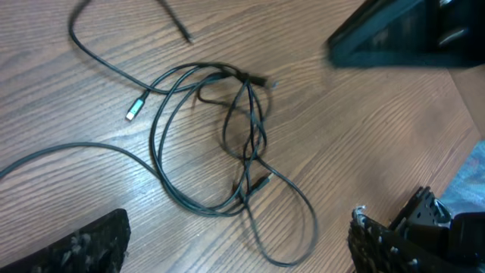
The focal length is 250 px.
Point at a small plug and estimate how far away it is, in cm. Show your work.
Pixel: (137, 105)
Opposite edges: (128, 119), (142, 98)
Apparent size = sqrt((142 - 128)^2 + (119 - 98)^2) = 25 px
Actual size ≈ 3.1 cm
Depth = focal length * actual size / apparent size = 250 * 3.1 / 25 = 31.0 cm
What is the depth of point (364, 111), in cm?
52.0
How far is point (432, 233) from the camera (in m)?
0.40
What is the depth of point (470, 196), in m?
0.86
